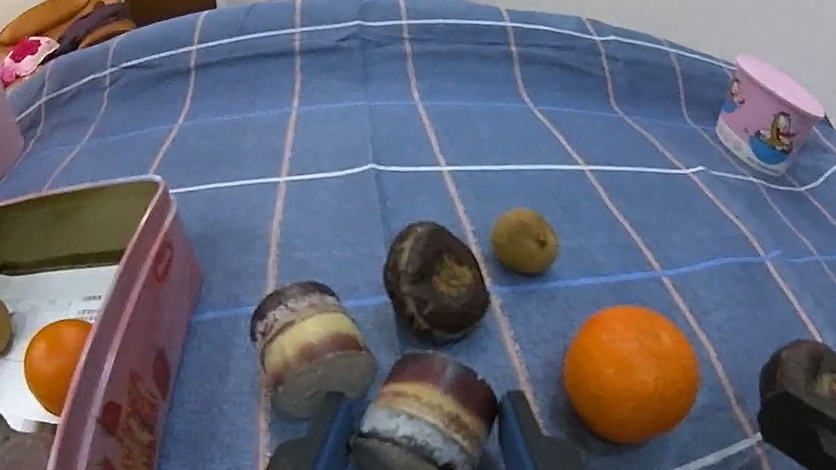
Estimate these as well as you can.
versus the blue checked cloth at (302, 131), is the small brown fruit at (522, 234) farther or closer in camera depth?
closer
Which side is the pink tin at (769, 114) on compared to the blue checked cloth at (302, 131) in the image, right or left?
right
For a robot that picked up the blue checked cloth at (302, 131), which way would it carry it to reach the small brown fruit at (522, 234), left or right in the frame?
right
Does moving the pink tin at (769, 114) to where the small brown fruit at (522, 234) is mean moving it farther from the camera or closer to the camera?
closer
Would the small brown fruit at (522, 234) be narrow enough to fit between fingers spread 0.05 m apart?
Yes.
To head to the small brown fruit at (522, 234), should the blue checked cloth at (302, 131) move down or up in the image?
down
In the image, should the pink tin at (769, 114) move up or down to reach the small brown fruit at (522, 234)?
down
